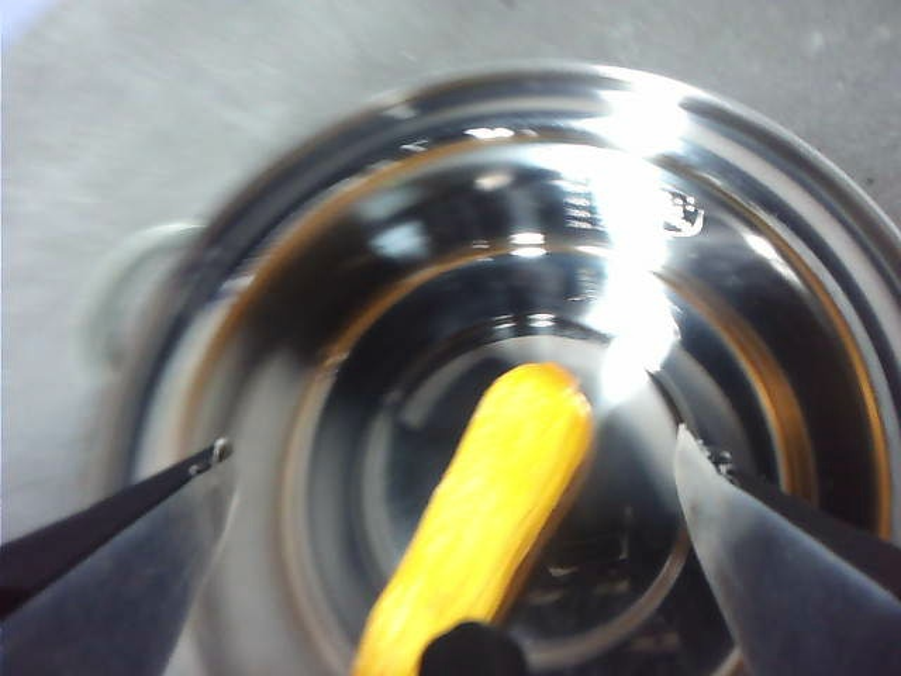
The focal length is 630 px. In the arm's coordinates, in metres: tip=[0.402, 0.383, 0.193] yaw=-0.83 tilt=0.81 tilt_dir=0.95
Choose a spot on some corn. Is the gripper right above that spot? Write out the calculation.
Corn: pixel (479, 523)
Going straight down, the gripper lands at: (508, 513)
Gap right in the picture ≈ -0.010 m
Gap up in the picture ≈ -0.003 m
Picture right, in the arm's axes = (cos(yaw), sin(yaw)) = (cos(-0.83), sin(-0.83)) = (0.675, -0.738)
Picture up, in the arm's axes = (-sin(yaw), cos(yaw)) = (0.738, 0.675)
Move = gap right × picture right + gap up × picture up = -0.010 × (0.675, -0.738) + (-0.003) × (0.738, 0.675) = (-0.009, 0.005) m
Target = tip + move = (0.402, 0.383) + (-0.009, 0.005) = (0.393, 0.388) m
Distance to move = √((-0.009)² + 0.005²) = 0.010 m
Lined up (within 0.02 m)? 0.010 < 0.02, so yes
